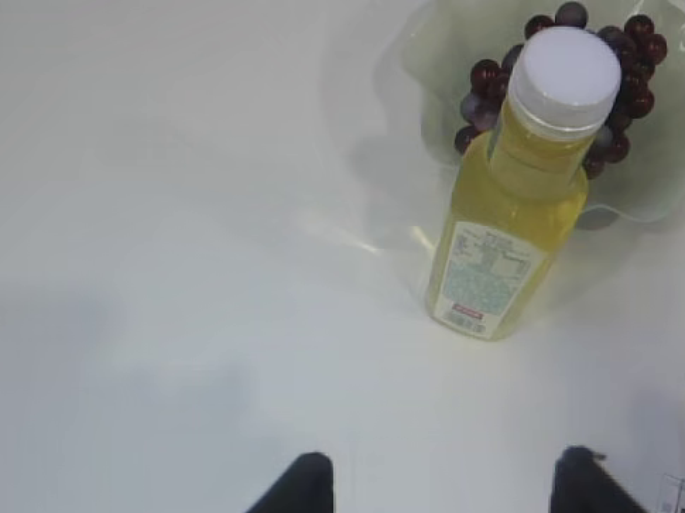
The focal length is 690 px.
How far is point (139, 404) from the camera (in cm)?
39.4
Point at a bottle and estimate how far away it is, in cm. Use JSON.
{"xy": [521, 187], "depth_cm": 30.1}
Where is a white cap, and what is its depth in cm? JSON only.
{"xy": [565, 78], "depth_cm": 25.9}
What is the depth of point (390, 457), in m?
0.398
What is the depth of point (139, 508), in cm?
37.2
